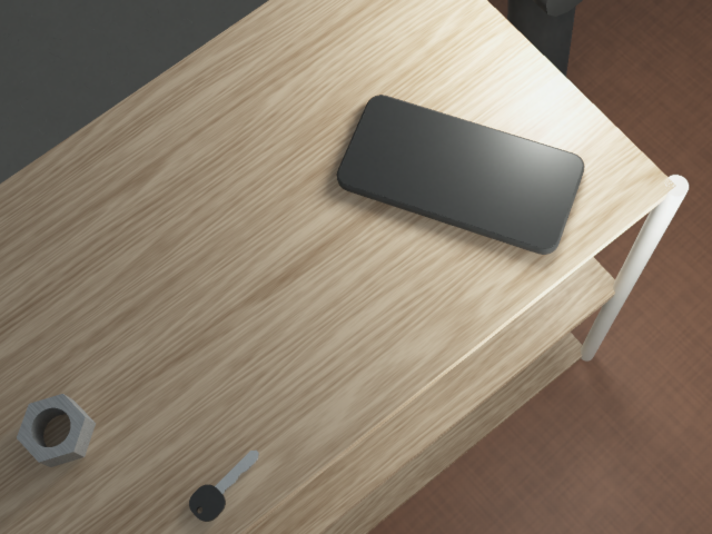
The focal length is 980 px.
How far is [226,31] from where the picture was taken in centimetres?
73.3

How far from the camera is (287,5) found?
73.7 centimetres

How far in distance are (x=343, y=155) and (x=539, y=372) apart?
457 millimetres

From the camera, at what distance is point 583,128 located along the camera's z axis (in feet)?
2.237

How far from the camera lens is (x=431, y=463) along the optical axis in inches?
40.32

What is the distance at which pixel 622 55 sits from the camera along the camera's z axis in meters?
1.190

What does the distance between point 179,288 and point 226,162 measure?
0.098 metres

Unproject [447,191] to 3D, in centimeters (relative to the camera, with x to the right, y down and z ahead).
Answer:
(6.3, -5.1, 66.4)

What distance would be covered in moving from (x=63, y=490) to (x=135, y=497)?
1.83 inches

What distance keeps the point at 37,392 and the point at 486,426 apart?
1.731 ft

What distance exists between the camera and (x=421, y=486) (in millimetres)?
1016

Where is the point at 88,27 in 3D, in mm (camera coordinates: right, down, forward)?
(-566, -507, 2081)

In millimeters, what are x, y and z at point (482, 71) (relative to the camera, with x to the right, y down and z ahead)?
(91, -141, 704)

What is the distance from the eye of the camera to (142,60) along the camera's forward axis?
204.1 centimetres

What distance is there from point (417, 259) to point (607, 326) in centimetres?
35.4

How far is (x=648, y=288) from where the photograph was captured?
3.555 ft

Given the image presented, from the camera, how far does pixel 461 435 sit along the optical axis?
103.2 cm

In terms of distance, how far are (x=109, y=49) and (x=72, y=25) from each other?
106 mm
